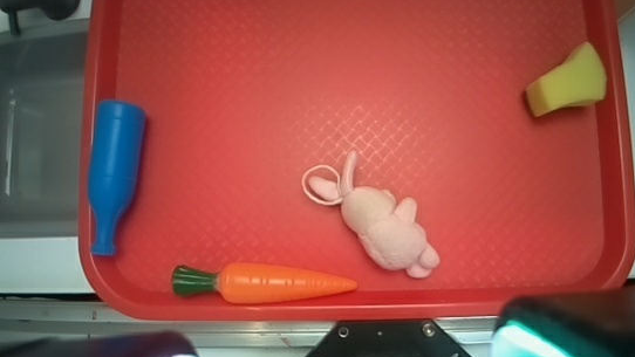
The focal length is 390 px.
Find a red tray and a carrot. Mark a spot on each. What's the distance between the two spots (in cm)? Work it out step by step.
Red tray: at (352, 308), depth ≈ 26.5 cm
Carrot: at (274, 283), depth ≈ 26.0 cm
Difference across the image ≈ 5.5 cm
Depth difference = 26.5 − 26.0 = 0.5 cm
Distance = √(difference across the image² + depth difference²) = √(5.5² + 0.5²) = 5.5 cm
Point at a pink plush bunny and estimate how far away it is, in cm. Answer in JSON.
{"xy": [387, 224], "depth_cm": 24.9}
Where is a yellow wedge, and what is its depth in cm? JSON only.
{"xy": [568, 82], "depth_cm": 27.4}
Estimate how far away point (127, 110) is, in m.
0.26
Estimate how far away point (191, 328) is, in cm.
27.8
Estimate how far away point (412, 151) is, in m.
0.29
